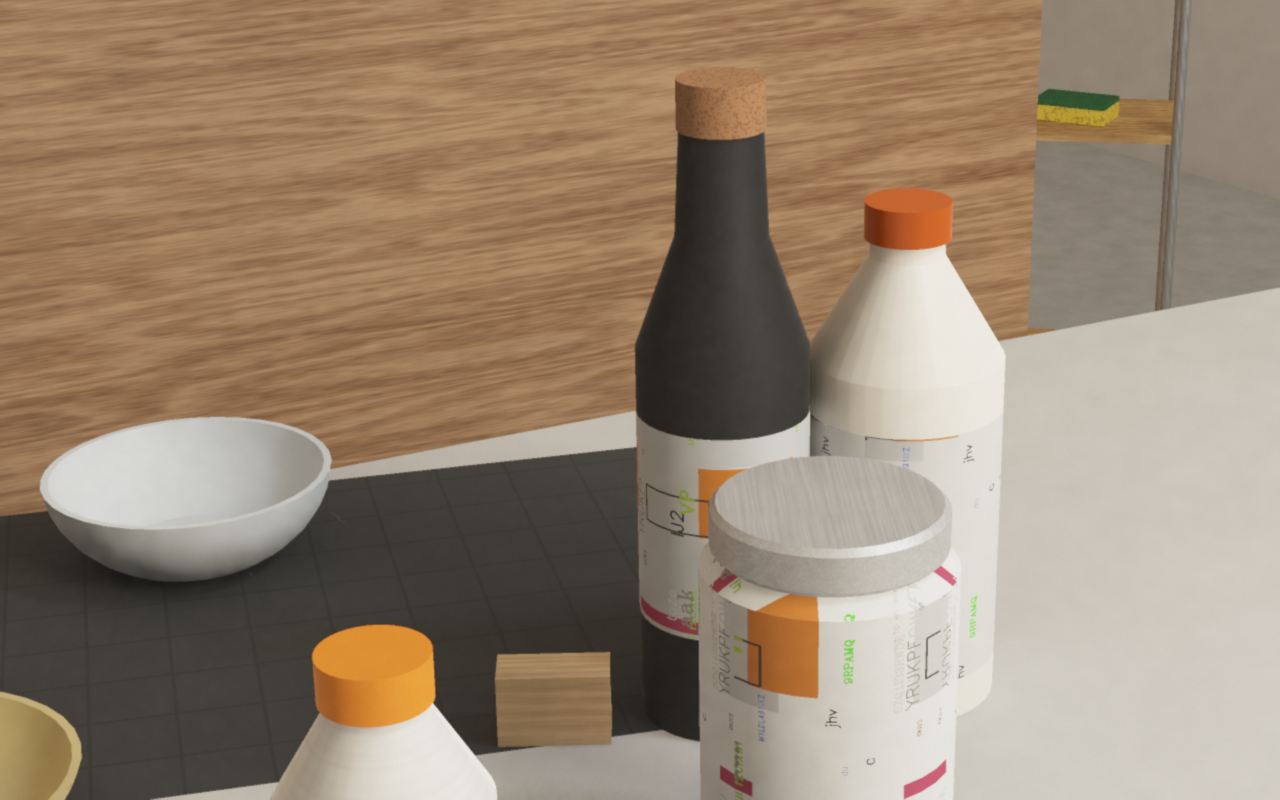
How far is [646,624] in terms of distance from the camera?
80.8cm

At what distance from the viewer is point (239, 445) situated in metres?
1.00

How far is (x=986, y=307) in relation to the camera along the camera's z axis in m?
1.62

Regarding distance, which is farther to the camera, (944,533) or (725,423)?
(725,423)

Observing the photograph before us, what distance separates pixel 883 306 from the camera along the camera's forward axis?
77.5cm

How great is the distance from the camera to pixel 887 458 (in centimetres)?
77.9

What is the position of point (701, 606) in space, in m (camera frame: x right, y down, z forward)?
(0.018, 0.060, 0.669)

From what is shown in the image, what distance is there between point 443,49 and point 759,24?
216 millimetres

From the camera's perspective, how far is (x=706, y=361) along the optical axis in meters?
0.76

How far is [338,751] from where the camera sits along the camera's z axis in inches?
22.34

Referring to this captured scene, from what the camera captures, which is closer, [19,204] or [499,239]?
[19,204]

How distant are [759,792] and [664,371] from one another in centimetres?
15.9

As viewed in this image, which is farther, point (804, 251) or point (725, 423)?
point (804, 251)

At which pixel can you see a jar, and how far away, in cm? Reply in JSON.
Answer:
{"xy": [828, 634], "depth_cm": 63.9}

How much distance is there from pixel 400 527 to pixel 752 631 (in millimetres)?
360

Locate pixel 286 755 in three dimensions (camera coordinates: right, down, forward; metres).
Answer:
(-0.124, 0.125, 0.803)

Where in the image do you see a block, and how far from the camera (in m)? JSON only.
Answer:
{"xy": [553, 699], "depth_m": 0.799}

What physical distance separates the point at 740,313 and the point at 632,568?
8.34 inches

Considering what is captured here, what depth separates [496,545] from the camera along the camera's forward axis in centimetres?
96.2
